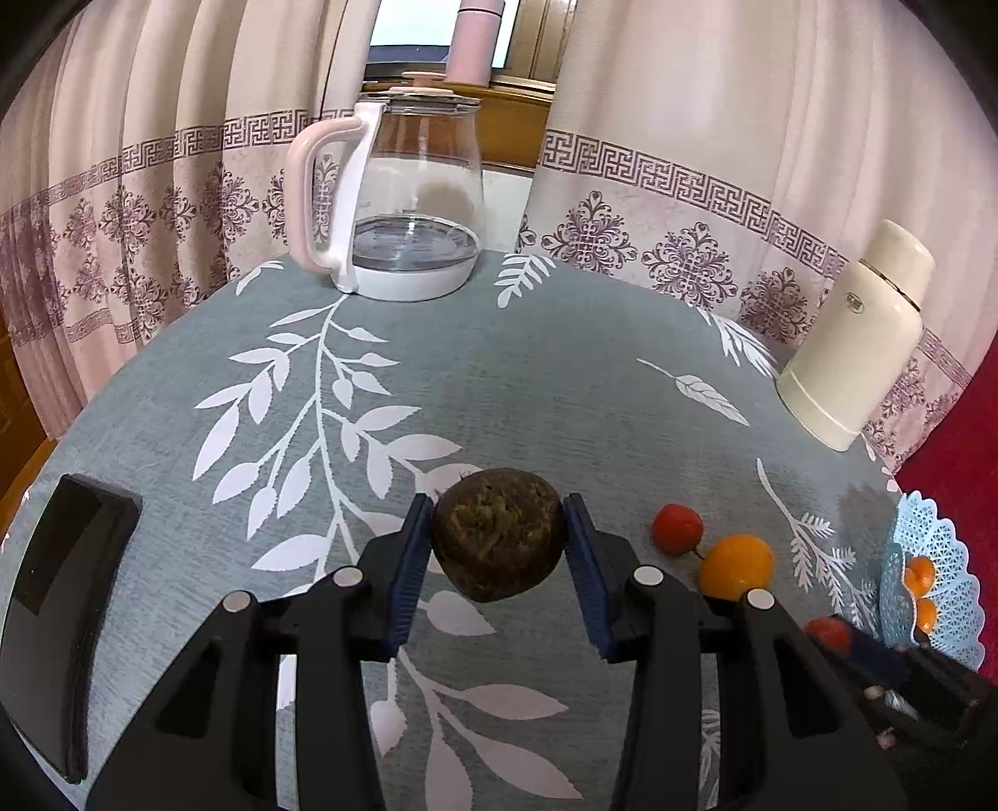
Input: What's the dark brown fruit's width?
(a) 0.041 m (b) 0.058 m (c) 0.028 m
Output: a
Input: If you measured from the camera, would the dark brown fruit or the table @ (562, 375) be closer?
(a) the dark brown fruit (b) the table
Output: a
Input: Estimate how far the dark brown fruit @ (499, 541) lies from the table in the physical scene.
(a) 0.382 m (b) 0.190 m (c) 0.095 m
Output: b
